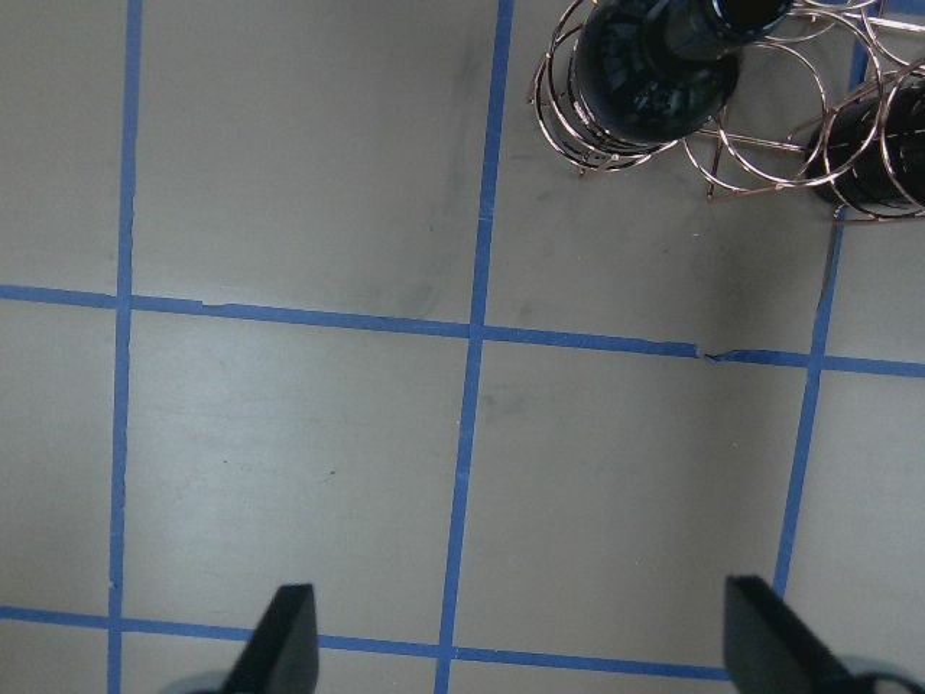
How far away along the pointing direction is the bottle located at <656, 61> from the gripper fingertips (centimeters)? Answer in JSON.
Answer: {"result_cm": 11.8}
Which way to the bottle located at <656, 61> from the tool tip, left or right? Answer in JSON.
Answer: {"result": "right"}
